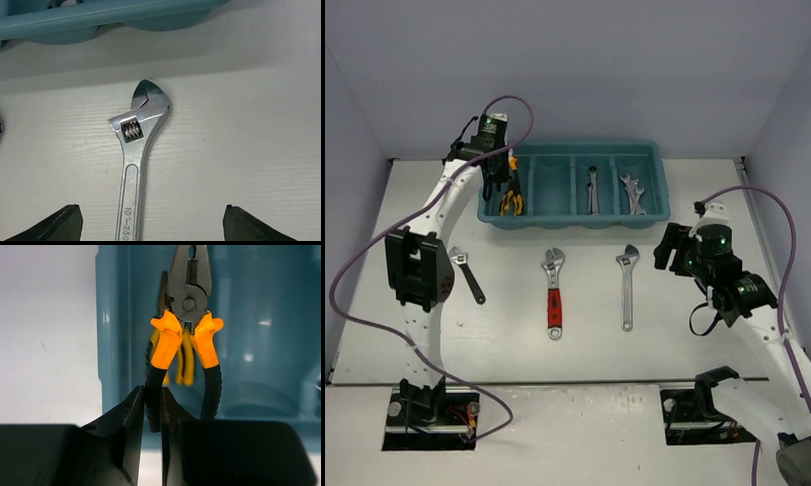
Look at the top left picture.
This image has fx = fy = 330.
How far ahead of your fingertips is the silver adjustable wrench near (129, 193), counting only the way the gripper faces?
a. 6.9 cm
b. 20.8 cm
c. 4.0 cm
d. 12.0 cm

d

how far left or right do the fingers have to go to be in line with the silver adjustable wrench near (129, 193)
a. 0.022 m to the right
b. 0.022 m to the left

b

